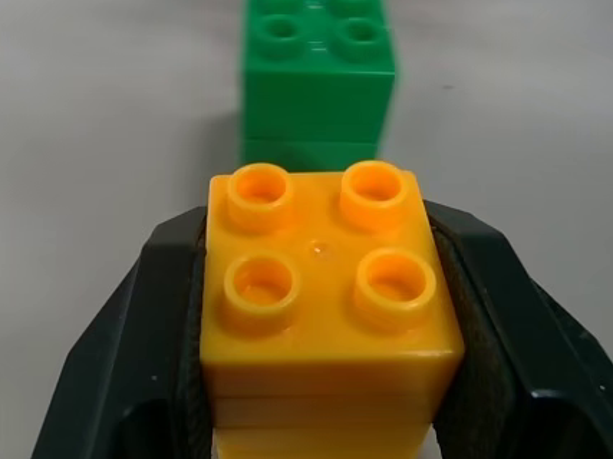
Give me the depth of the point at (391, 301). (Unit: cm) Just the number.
6.8
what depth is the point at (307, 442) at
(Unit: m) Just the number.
0.083
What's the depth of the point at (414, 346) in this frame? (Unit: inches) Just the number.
2.7
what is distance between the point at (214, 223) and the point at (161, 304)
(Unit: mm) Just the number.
19
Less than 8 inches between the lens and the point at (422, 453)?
yes
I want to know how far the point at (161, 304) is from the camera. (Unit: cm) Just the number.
6.6
